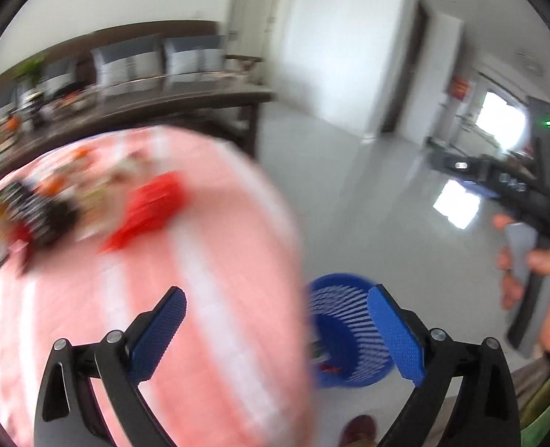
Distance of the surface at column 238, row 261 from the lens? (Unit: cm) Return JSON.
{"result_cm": 24.0}
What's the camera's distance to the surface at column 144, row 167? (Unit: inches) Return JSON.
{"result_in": 13.1}
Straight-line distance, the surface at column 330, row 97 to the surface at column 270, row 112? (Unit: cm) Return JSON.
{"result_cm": 72.2}
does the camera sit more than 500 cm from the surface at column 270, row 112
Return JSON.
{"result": false}
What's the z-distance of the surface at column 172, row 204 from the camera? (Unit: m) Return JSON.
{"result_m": 0.258}
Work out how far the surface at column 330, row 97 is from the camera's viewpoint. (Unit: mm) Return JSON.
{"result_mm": 2225}
